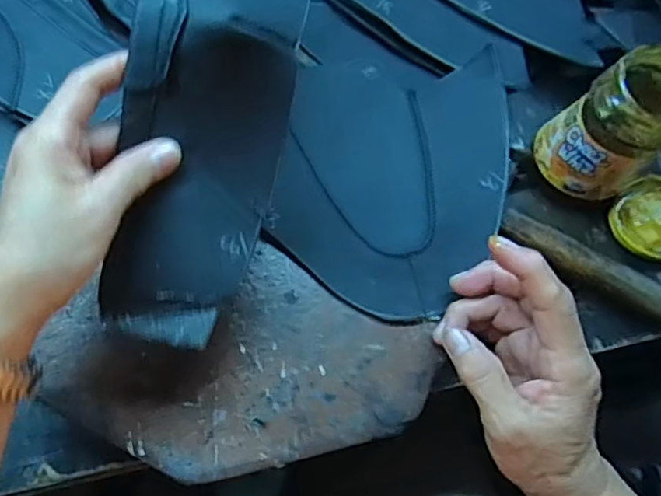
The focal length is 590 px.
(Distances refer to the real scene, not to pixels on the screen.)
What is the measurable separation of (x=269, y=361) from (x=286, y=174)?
0.414 ft

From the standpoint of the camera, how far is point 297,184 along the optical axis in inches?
15.77

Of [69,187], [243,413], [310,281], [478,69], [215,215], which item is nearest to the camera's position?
[69,187]

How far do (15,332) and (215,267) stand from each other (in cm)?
11.1

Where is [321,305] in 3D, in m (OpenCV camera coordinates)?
(-0.008, 0.036, 0.381)

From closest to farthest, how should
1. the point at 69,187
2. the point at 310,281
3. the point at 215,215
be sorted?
the point at 69,187, the point at 215,215, the point at 310,281

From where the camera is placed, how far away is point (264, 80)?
0.975ft

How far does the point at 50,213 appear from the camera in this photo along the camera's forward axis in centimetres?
24.4

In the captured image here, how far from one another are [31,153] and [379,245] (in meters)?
0.226

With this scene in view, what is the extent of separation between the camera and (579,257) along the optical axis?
1.367 ft

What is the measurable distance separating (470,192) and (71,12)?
307 millimetres

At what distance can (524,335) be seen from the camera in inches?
14.66

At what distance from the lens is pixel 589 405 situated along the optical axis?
34.3cm

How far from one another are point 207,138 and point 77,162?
6.9 centimetres

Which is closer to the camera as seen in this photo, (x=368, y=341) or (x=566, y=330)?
(x=566, y=330)

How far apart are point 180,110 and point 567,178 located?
26.7 centimetres

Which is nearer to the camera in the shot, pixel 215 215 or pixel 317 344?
pixel 215 215

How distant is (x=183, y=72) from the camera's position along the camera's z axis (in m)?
0.285

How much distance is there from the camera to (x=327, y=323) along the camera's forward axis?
1.239ft

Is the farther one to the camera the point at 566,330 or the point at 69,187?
the point at 566,330

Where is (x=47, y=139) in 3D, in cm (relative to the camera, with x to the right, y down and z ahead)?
(-13.3, -5.1, 25.5)

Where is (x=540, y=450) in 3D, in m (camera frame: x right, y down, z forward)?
(0.107, 0.107, 0.341)

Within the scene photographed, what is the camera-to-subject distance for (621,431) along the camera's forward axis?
922mm
